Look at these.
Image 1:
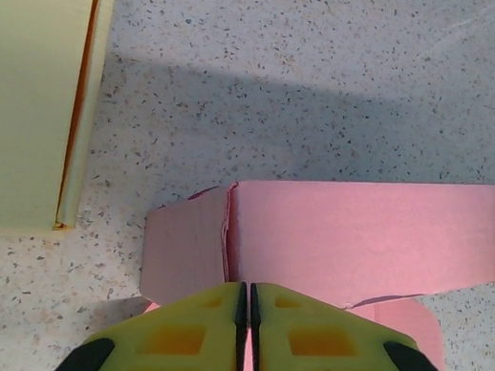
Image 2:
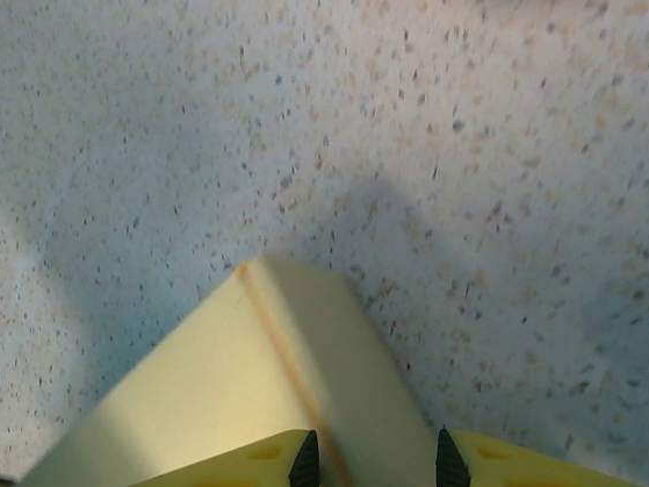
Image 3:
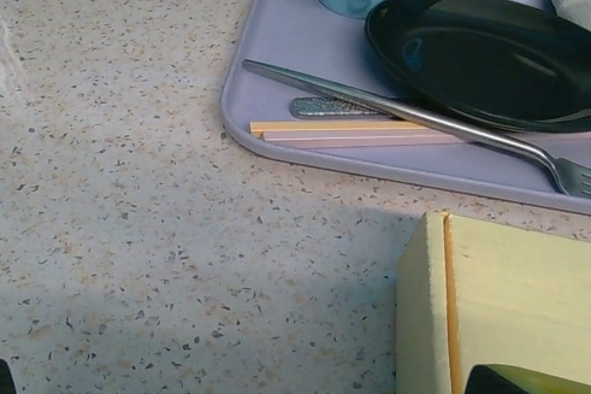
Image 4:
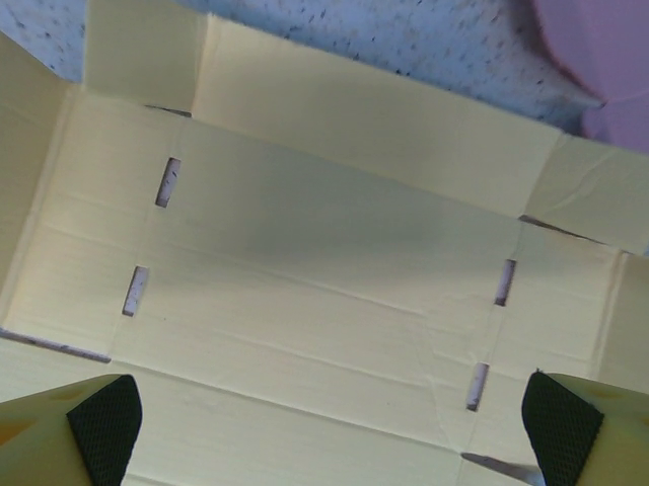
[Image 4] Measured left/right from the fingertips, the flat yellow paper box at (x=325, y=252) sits 0.2 centimeters left.
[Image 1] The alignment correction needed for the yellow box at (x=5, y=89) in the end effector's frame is 8.8 centimeters left and 3.7 centimeters up.
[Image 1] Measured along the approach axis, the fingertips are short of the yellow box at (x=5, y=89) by 6.1 centimeters.
